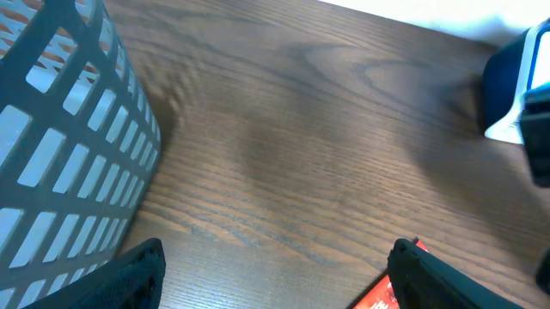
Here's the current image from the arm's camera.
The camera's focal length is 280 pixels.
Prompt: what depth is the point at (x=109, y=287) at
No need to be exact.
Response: about 6 cm

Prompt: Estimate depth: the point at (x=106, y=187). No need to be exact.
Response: about 19 cm

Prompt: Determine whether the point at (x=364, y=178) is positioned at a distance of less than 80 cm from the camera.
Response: yes

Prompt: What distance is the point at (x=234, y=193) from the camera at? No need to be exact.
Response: about 31 cm

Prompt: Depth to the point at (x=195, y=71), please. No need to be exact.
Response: about 35 cm

